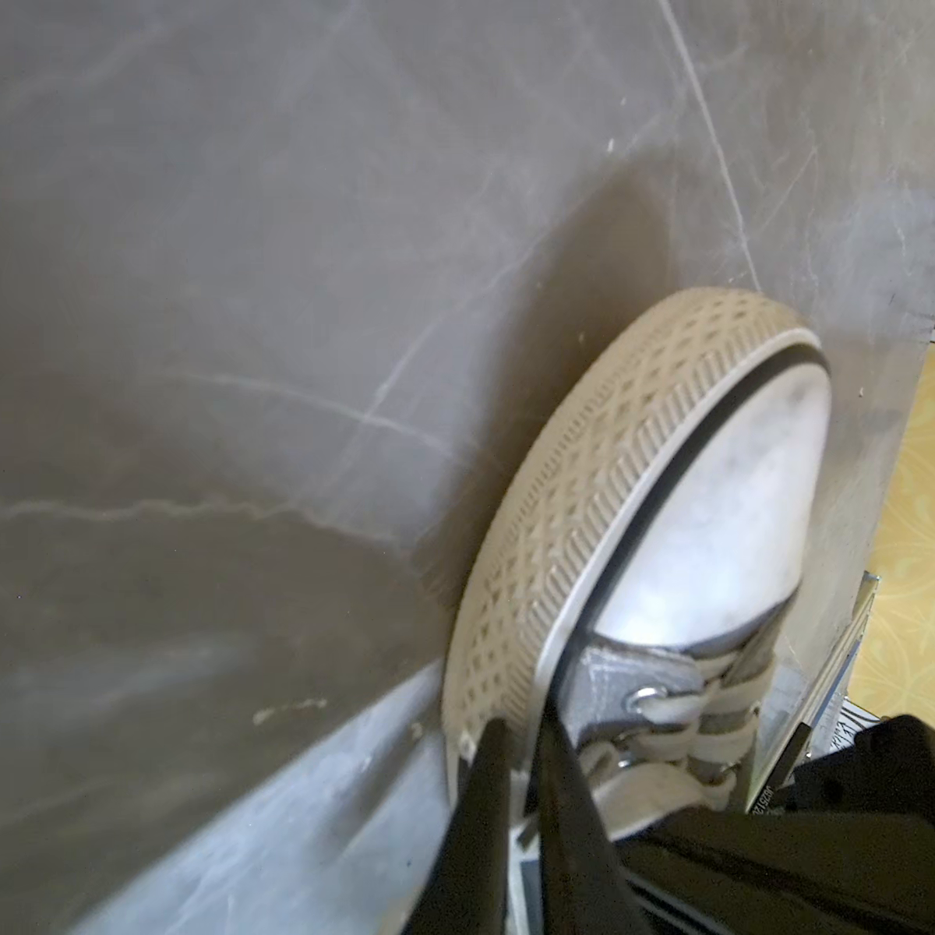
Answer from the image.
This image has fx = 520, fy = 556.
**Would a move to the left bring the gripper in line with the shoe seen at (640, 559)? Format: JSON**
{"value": false}

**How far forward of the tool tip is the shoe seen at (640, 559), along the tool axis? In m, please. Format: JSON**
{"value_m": 0.007}

